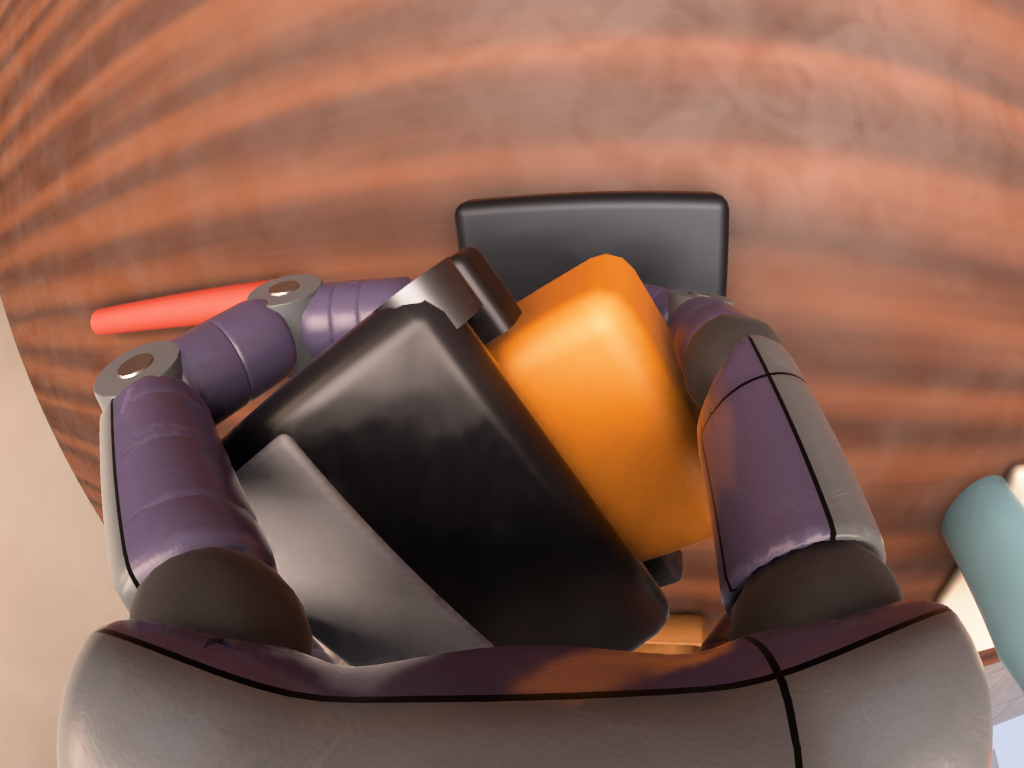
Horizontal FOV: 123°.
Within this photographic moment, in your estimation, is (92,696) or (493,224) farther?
(493,224)

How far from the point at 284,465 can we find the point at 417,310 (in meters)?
0.04

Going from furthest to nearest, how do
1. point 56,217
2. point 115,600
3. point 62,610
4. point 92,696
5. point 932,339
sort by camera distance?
point 115,600, point 62,610, point 56,217, point 932,339, point 92,696

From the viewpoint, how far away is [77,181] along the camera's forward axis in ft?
0.79

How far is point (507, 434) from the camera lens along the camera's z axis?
91 mm

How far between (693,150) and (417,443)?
15.6 cm

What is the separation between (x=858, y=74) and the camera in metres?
0.13

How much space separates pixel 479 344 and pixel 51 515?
142.2cm

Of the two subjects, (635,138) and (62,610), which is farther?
(62,610)

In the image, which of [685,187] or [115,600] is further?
[115,600]

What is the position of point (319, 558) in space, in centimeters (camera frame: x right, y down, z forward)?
(-3.9, 3.5, 8.6)

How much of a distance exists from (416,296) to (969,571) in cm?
31.7

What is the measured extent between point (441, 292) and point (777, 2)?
18.1cm

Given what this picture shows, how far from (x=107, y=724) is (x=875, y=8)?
26.9 centimetres

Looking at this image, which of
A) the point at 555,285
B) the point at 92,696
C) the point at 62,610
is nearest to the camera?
the point at 92,696

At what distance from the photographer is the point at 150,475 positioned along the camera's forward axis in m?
0.05

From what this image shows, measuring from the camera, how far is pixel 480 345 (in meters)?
0.09

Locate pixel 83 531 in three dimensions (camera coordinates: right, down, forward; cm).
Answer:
(-117.2, 40.3, 88.5)

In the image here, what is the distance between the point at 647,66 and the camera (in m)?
0.15

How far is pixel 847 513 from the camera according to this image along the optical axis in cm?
4.5

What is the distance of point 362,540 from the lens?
8.7cm

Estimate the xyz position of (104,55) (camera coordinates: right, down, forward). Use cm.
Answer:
(-28.5, -22.9, 18.7)

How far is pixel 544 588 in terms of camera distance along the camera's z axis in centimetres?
10.0
